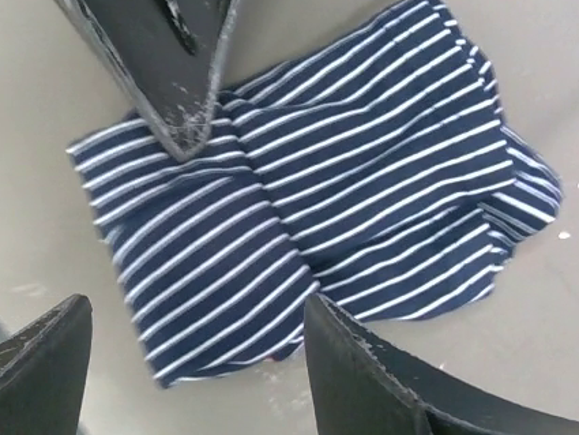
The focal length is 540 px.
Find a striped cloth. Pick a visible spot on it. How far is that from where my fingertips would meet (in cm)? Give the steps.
Where the fingertips would meet: pixel (197, 307), depth ≈ 14.9 cm
Striped cloth: pixel (364, 176), depth ≈ 18.9 cm
Ahead = object depth − fingertip depth = 18.9 − 14.9 = 4.0 cm
Right of the fingertips ≈ 5.8 cm
Down from the fingertips ≈ -4.1 cm
Straight-line distance = √(ahead² + right² + down²) = √(4.0² + 5.8² + (-4.1)²) = 8.2 cm
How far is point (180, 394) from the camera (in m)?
0.206
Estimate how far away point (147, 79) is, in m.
0.162
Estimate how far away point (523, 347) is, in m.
0.208
